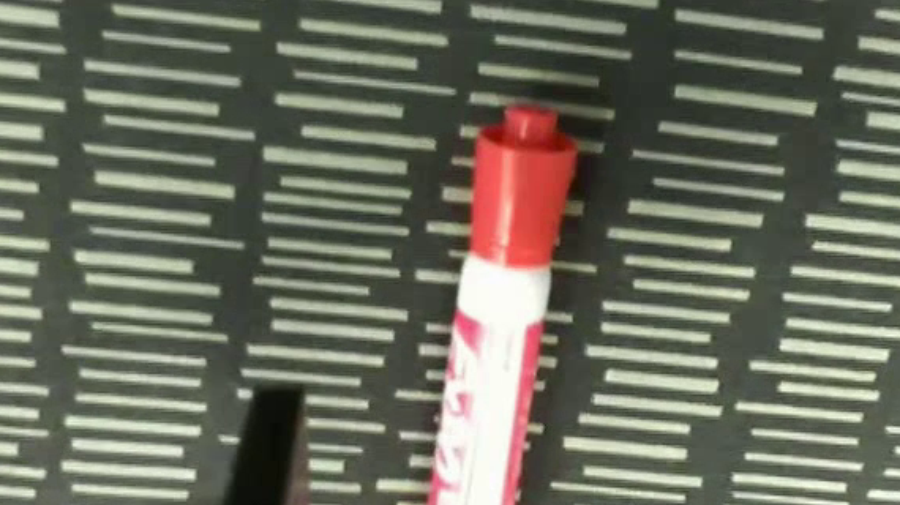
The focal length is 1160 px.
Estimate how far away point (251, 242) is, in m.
0.23
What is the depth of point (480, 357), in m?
0.23
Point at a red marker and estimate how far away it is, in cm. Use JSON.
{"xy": [525, 157], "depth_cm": 20.5}
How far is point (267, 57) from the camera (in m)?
0.21
